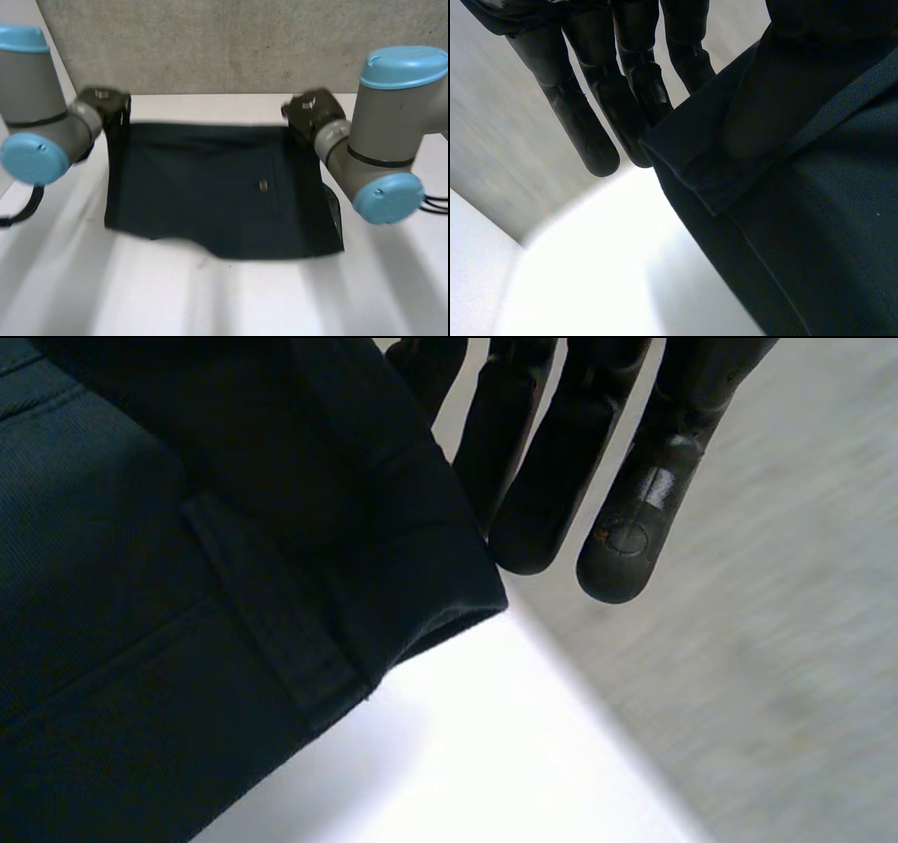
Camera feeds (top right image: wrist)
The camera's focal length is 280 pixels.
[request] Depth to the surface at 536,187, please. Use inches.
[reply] 23.0 in
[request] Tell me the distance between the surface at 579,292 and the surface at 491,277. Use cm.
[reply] 21.9 cm
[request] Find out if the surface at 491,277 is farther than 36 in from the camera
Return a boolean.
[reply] false
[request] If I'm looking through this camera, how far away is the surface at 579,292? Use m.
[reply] 0.387 m
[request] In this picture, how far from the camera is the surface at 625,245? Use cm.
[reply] 41.7 cm
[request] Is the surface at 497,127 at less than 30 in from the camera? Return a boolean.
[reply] true
